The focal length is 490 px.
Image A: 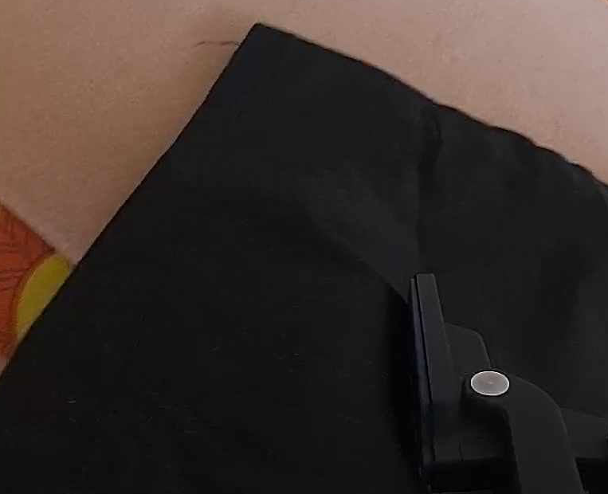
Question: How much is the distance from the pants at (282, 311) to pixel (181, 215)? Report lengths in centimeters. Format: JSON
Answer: {"result_cm": 4.0}

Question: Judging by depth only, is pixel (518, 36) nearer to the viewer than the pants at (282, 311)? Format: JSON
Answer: {"result": false}

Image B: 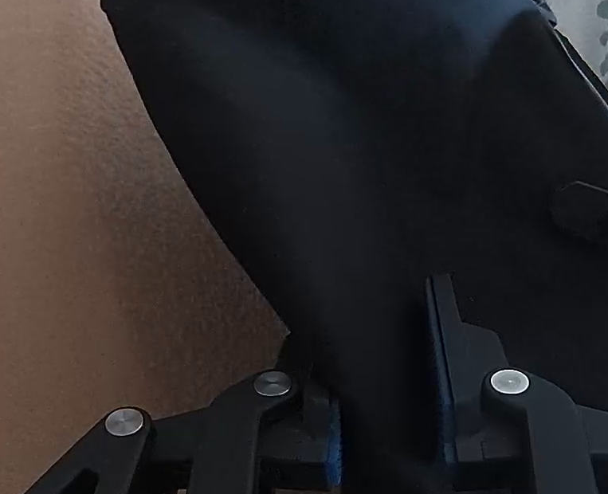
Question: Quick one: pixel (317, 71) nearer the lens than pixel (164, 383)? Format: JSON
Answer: {"result": true}

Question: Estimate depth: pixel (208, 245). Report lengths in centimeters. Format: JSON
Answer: {"result_cm": 20.1}

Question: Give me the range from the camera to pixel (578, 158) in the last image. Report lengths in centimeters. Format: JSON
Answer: {"result_cm": 15.5}

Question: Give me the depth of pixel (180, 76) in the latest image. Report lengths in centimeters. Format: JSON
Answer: {"result_cm": 10.9}

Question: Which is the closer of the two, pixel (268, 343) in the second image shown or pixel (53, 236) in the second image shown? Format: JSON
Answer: {"result": "pixel (53, 236) in the second image shown"}

